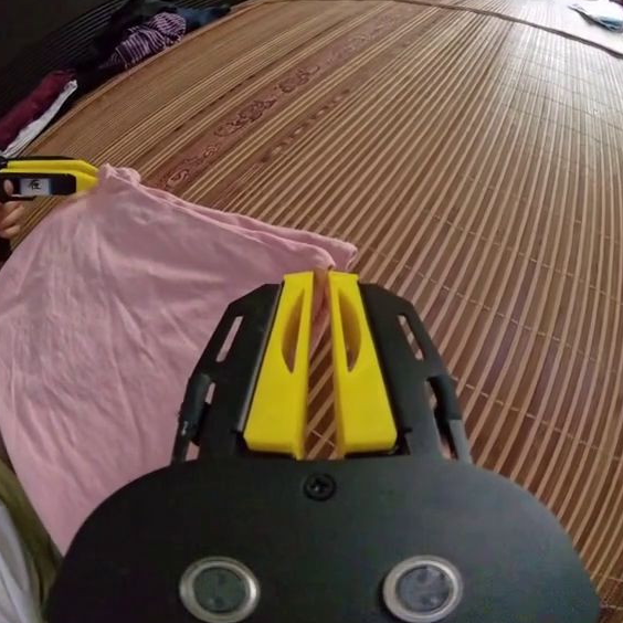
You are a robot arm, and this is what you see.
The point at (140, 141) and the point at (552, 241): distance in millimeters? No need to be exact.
Approximately 692 mm.

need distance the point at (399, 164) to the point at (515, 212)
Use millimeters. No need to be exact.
Somewhere around 155 mm.

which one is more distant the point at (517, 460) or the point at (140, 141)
The more distant is the point at (140, 141).

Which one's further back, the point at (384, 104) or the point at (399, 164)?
The point at (384, 104), I'd say.

